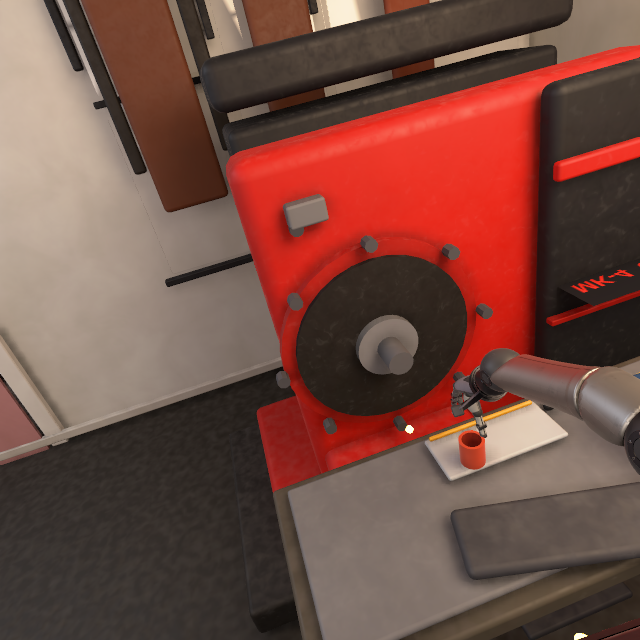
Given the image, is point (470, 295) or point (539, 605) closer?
point (539, 605)

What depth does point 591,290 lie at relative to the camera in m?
1.275

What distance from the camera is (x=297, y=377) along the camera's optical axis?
50.76 inches

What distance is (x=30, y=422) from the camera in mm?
2675

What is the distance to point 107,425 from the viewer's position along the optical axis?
9.373ft

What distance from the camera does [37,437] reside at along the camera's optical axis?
2.726m

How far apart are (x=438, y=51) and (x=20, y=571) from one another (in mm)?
2716

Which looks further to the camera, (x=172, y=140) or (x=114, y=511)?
(x=114, y=511)

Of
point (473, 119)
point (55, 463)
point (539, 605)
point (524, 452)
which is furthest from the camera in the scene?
point (55, 463)

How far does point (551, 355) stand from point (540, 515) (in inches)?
30.64

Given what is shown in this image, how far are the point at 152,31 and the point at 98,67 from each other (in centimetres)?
27.4

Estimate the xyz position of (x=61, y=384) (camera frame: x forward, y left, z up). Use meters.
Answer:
(2.699, 1.551, -0.387)

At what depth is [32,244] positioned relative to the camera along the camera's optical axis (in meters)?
2.321

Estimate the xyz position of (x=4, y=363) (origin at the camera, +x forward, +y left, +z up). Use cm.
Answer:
(248.2, 174.1, -24.0)

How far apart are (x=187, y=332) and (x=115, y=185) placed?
3.020 feet

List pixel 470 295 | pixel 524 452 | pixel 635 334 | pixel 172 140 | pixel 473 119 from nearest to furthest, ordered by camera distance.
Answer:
1. pixel 524 452
2. pixel 473 119
3. pixel 470 295
4. pixel 635 334
5. pixel 172 140

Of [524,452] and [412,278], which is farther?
[412,278]

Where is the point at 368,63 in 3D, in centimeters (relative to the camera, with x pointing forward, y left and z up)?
(136.8, -14.8, 78.0)

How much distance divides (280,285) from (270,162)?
0.310 meters

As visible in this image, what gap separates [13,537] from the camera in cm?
223.2

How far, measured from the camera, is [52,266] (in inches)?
94.21

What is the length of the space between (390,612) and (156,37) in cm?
213.9

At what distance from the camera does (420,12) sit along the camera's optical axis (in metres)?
1.347
